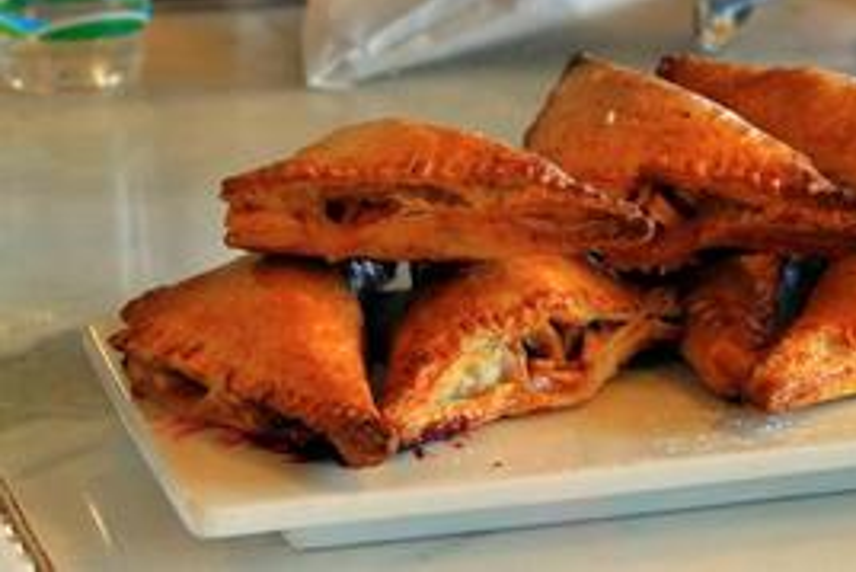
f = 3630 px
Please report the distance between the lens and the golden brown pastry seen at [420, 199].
Around 1.20 metres.
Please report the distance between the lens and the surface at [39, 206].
Around 1.45 metres.
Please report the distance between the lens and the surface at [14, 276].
Around 1.37 metres.
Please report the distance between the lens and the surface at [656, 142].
Around 1.23 metres.
